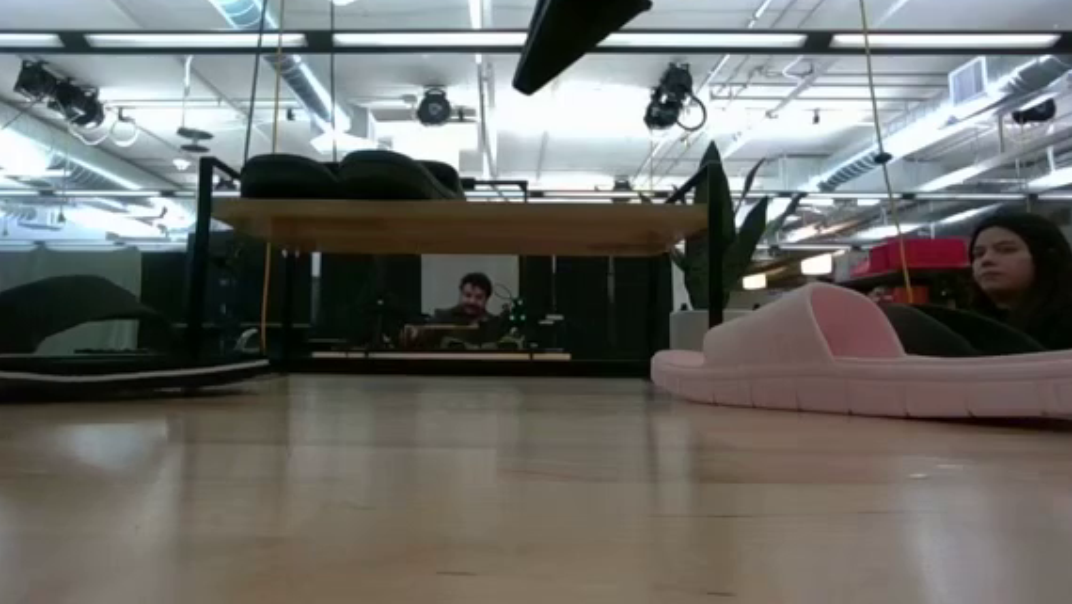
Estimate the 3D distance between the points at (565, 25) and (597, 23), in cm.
1.6
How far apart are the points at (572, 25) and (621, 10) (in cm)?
2.5
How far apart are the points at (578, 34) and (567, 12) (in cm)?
1.3
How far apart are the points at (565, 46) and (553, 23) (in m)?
0.01
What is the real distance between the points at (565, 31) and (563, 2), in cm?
1.4
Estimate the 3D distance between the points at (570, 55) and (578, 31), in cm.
1.3
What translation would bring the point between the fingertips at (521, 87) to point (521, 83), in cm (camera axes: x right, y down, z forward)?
0.0, 0.0, -0.6
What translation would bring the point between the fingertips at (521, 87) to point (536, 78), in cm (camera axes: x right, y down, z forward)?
0.8, -0.3, -0.8
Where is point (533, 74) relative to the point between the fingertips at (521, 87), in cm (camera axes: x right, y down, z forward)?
0.6, -0.4, -0.9
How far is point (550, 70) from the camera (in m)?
0.33
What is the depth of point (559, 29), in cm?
31.8
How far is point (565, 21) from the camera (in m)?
0.32
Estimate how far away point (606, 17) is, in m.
0.31
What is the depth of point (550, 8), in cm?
31.1
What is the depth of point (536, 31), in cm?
32.4
